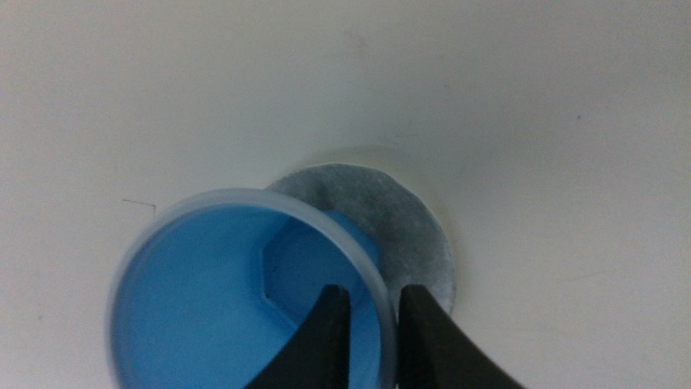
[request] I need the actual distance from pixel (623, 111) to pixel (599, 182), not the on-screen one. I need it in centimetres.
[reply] 2.5
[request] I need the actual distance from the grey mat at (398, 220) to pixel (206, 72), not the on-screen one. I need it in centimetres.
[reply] 9.5
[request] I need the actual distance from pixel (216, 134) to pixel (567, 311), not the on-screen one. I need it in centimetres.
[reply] 14.8
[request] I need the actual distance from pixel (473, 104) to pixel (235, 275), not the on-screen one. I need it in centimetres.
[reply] 10.4
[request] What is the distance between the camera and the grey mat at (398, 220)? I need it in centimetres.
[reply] 18.0
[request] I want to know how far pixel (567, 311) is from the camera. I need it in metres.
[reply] 0.177
